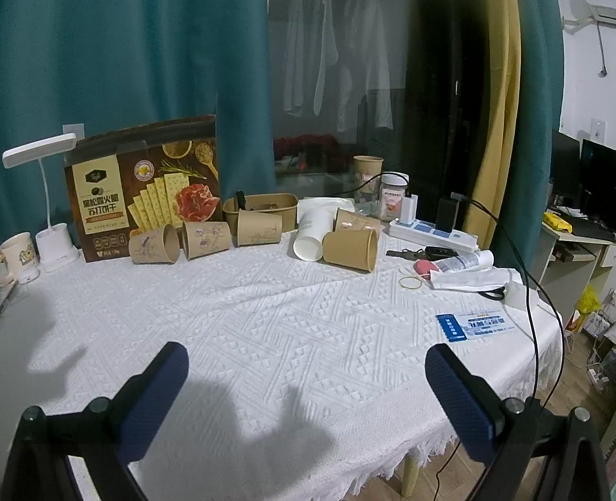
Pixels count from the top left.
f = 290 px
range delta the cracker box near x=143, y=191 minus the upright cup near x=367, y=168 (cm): -19.0
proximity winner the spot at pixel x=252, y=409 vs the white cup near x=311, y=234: spot at pixel x=252, y=409
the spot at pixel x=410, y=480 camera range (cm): 60.2
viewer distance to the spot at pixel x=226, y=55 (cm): 48.8
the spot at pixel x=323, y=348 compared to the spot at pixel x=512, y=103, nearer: spot at pixel x=323, y=348
